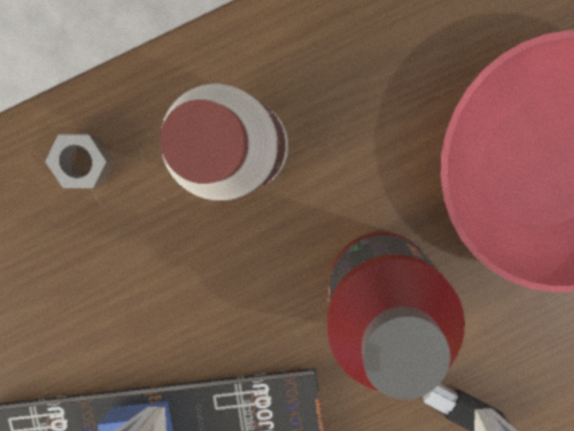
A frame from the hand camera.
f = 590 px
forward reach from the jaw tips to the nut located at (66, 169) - 14.1 cm
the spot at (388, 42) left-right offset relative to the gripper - right by 2.9 cm
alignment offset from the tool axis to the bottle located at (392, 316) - right by 2.3 cm, up by 2.1 cm
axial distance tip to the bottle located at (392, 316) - 3.7 cm
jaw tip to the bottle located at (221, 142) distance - 10.5 cm
